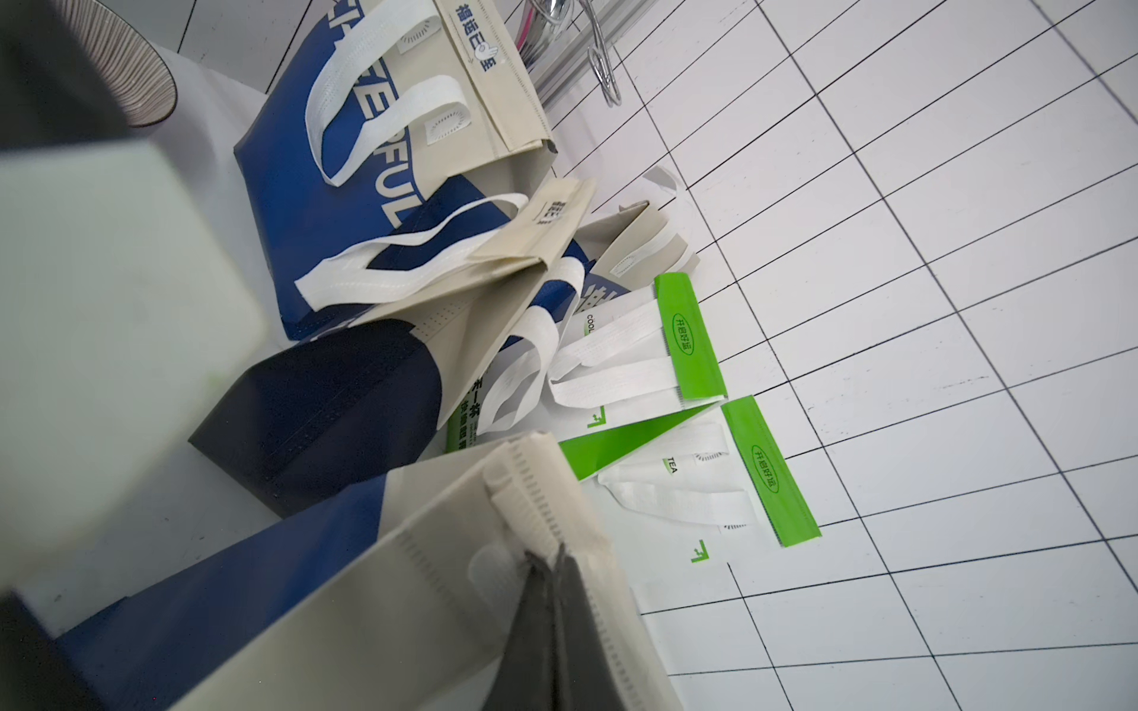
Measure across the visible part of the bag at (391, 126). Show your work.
Physical span ~ 24.0 cm
Edges: (255, 216), (513, 47)
Apparent span = sqrt((513 - 255)**2 + (216 - 47)**2) = 308 px
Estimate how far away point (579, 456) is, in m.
0.368
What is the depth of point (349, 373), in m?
0.207
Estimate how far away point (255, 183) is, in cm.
32.7
